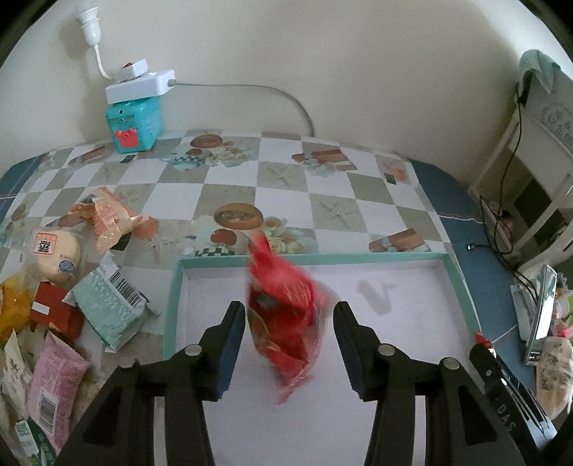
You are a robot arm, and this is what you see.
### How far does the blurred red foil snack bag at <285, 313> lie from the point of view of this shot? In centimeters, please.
The blurred red foil snack bag at <285, 313> sits 9.4 cm from the camera.

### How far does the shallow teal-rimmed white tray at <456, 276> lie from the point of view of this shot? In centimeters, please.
The shallow teal-rimmed white tray at <456, 276> sits 21.1 cm from the camera.

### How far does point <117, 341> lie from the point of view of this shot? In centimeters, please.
Point <117, 341> sits 12.3 cm from the camera.

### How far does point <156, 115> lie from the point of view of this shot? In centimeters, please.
Point <156, 115> sits 29.6 cm from the camera.

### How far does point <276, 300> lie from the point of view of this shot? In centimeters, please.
Point <276, 300> sits 9.6 cm from the camera.

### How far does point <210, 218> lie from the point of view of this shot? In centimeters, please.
Point <210, 218> sits 23.6 cm from the camera.

